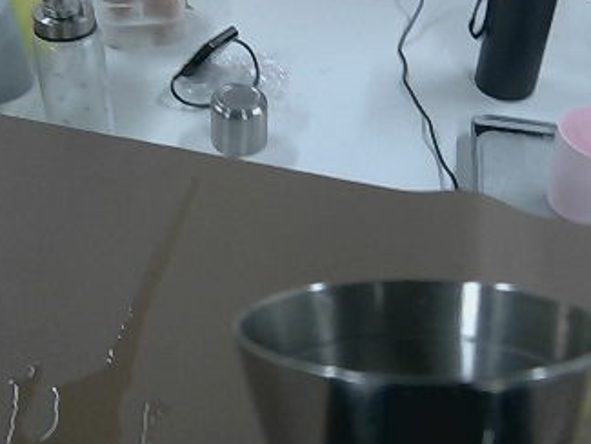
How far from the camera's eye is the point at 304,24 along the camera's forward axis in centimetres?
102.2

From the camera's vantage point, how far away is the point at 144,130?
2.803 feet

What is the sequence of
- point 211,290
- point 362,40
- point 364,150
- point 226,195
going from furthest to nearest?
1. point 362,40
2. point 364,150
3. point 226,195
4. point 211,290

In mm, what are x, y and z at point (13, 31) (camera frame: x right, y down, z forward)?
(-241, -163, 727)

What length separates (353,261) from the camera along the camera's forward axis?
1.971 feet

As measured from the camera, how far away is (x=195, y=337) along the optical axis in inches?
21.59

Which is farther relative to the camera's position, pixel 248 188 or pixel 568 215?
pixel 568 215

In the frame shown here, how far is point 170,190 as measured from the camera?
64.6cm

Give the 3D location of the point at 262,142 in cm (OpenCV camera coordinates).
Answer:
(-3.3, -7.9, 84.3)

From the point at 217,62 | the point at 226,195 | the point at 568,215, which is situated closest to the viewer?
the point at 226,195

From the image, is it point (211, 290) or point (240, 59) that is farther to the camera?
point (240, 59)

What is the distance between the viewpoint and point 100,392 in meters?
0.517

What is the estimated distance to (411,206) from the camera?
64.2cm

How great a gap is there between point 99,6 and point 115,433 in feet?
1.976

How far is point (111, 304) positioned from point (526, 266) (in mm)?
288

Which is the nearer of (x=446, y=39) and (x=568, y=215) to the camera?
(x=568, y=215)

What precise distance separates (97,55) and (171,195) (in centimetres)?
17.2

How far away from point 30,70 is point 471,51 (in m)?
0.513

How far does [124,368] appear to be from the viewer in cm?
53.1

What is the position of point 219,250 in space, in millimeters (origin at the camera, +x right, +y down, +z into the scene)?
(-54, 20, 603)

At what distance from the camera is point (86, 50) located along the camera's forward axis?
0.719m

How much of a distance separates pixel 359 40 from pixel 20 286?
56.6cm

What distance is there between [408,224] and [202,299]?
6.45 inches
